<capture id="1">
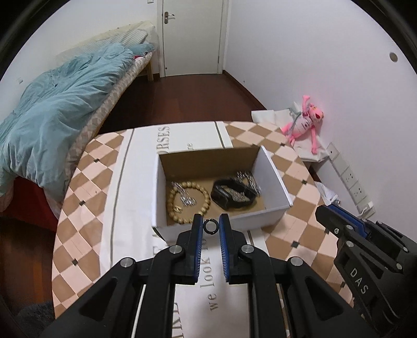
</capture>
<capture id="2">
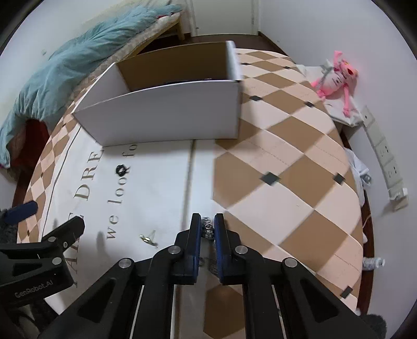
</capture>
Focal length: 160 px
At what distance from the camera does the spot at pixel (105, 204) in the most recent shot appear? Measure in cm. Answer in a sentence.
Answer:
The spot at pixel (105, 204) in the most recent shot is at a depth of 14.6 centimetres.
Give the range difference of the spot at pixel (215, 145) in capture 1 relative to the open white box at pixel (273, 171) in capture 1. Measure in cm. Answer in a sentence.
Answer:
From the viewpoint, the spot at pixel (215, 145) in capture 1 is farther than the open white box at pixel (273, 171) in capture 1 by approximately 12.9 centimetres.
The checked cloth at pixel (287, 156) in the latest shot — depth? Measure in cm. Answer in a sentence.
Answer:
The checked cloth at pixel (287, 156) in the latest shot has a depth from the camera of 14.9 centimetres.
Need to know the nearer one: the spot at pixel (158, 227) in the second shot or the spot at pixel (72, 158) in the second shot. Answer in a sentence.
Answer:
Out of the spot at pixel (158, 227) in the second shot and the spot at pixel (72, 158) in the second shot, closest to the camera is the spot at pixel (158, 227) in the second shot.
